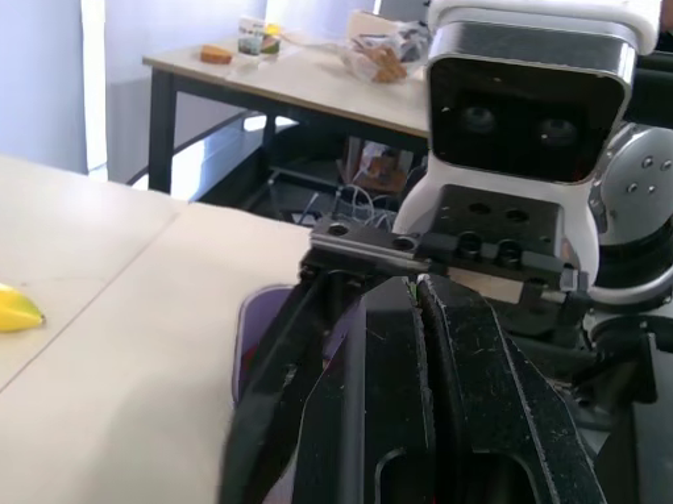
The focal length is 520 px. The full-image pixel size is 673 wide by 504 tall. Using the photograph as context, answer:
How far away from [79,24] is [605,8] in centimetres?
117.8

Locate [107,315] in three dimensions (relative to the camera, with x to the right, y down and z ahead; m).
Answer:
(-0.186, 0.051, 0.430)

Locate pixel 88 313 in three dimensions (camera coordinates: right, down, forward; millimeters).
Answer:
(-199, 50, 426)

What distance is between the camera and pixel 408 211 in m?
0.159

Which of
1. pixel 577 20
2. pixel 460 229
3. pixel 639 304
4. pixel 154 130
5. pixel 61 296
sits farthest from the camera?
pixel 154 130

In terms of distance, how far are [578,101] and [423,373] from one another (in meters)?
0.070

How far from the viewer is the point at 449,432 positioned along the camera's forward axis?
6.0cm

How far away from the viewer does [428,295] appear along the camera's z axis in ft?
0.274

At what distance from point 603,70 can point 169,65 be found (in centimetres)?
113.1

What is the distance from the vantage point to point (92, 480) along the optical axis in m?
0.303

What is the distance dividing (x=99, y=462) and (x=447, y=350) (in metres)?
0.313

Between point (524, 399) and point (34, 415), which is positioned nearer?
point (524, 399)

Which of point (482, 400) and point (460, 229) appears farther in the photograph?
point (460, 229)

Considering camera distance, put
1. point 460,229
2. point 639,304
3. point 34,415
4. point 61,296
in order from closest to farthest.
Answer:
point 460,229 < point 639,304 < point 34,415 < point 61,296

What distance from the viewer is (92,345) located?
1.301ft

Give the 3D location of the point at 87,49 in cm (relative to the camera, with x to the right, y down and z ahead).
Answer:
(-50.3, -41.1, 106.9)

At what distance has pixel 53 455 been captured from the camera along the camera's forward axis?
0.313 m

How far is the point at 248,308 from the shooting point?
36.0cm

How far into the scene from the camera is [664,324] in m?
0.265

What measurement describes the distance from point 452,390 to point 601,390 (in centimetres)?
7.8

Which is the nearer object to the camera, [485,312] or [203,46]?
[485,312]

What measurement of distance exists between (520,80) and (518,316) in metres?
0.058

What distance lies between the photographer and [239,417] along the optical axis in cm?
10.9
